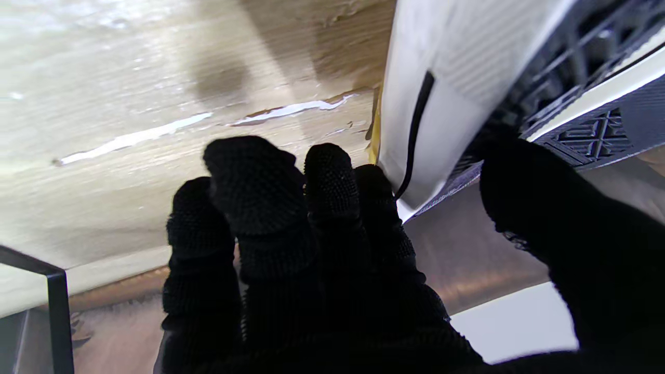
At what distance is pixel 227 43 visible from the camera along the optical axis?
9.2 cm

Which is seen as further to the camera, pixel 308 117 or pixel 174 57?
pixel 308 117

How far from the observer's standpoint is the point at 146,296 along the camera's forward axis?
1.551 ft

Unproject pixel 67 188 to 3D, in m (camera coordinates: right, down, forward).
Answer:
(-0.139, 0.002, 0.143)

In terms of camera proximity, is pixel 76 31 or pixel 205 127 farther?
pixel 205 127

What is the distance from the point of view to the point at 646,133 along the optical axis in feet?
0.548

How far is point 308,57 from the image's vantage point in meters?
0.110

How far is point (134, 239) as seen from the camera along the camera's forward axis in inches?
10.50

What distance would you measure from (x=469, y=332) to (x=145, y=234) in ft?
1.523

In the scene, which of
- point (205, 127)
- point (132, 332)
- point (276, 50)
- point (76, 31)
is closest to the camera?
point (76, 31)

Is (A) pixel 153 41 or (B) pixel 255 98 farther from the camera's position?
(B) pixel 255 98

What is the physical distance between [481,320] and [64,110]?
1.737ft

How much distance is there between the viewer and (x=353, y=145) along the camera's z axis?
216 millimetres

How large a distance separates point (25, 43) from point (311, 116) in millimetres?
106

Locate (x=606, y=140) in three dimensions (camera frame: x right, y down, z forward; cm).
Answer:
(17.2, -2.8, 18.0)

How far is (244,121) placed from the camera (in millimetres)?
138

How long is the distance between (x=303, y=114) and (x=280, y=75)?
0.120 feet

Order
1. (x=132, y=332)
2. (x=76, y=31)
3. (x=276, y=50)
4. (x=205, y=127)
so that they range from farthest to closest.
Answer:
(x=132, y=332), (x=205, y=127), (x=276, y=50), (x=76, y=31)

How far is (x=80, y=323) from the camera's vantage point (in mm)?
457

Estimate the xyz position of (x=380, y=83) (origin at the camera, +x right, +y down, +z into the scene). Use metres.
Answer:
(0.021, -0.051, 0.145)

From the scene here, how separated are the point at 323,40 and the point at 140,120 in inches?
3.13

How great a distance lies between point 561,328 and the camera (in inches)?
17.05

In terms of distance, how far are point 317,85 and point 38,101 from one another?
0.097m
